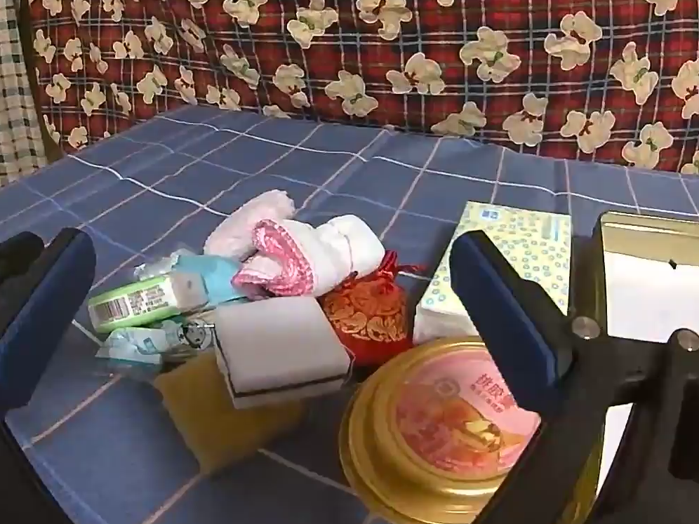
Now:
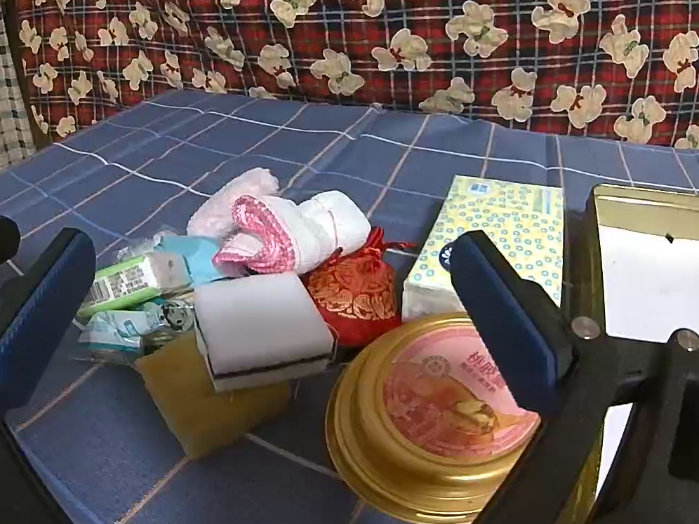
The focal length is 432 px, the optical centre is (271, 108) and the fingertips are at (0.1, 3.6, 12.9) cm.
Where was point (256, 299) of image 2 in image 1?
[274, 319]
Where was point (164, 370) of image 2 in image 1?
[182, 386]
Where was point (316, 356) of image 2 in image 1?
[332, 376]
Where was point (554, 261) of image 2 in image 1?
[560, 288]
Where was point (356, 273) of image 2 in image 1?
[370, 296]
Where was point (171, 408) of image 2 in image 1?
[188, 424]
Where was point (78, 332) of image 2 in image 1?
[95, 346]
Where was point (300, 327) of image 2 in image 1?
[316, 347]
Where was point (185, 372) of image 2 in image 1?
[203, 389]
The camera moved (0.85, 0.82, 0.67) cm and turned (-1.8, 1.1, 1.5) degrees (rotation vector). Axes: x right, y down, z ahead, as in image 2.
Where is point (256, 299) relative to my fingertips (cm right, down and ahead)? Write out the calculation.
In image 1: (274, 319)
Lens distortion: too large to triangulate
Depth by eye ~ 20.1 cm
Right of the camera ~ -0.8 cm
Down from the camera ~ 9.5 cm
From the fingertips = (right, down, depth) - fingertips = (-0.8, 9.5, 20.1) - (0.1, 3.6, 12.9) = (-0.9, 5.9, 7.2) cm
Between the fingers? no
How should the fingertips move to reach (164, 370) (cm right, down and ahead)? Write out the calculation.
In image 1: (182, 386)
Lens distortion: too large to triangulate
Depth by eye ~ 18.6 cm
Right of the camera ~ -5.4 cm
Down from the camera ~ 13.3 cm
From the fingertips = (right, down, depth) - fingertips = (-5.4, 13.3, 18.6) - (0.1, 3.6, 12.9) = (-5.5, 9.7, 5.7) cm
Between the fingers? no
